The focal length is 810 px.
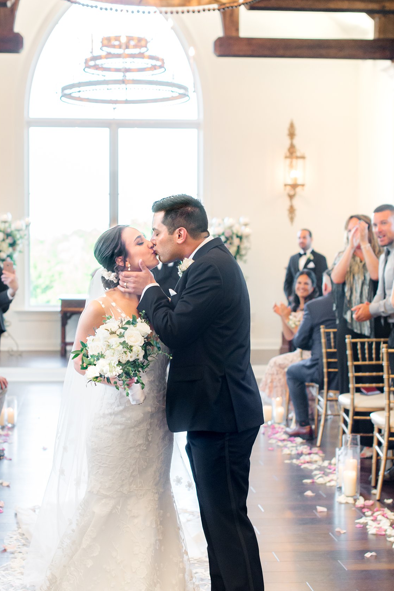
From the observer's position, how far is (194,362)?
10.4ft

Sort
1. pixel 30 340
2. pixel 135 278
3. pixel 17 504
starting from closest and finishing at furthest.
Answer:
pixel 135 278 → pixel 17 504 → pixel 30 340

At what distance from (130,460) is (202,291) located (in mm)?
835

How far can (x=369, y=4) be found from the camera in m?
9.14

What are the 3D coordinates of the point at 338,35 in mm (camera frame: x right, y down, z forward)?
(2299, -4232, 13248)

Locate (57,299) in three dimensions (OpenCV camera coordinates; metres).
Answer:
(-2.29, 0.07, 13.35)

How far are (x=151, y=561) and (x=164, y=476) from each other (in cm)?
35

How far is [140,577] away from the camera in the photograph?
3.36 meters

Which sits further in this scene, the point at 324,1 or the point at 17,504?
the point at 324,1

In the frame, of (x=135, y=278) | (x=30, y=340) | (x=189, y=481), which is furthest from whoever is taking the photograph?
(x=30, y=340)

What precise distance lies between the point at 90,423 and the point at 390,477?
9.87 feet

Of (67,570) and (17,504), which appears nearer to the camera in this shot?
(67,570)

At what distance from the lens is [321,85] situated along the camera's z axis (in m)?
13.2

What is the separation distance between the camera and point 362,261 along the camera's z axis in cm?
643

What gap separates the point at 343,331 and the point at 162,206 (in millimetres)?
3448

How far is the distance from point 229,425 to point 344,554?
168 cm

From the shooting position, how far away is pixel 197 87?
13220mm

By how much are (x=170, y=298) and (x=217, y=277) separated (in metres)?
0.31

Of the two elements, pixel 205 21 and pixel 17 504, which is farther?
pixel 205 21

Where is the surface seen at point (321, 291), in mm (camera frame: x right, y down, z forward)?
(1588, -52, 10455)

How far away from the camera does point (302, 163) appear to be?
43.2 feet

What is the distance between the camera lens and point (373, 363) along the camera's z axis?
19.6ft

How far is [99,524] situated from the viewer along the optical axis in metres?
3.40
